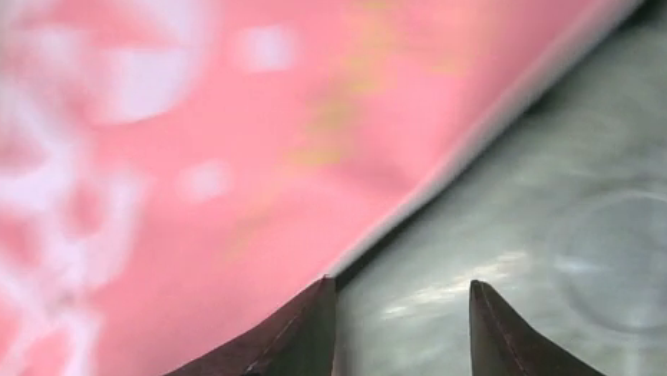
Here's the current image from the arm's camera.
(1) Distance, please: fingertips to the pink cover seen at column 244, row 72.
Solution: 12.2 centimetres away.
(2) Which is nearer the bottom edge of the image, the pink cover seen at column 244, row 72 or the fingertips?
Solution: The fingertips are closer to the bottom edge than the pink cover seen at column 244, row 72.
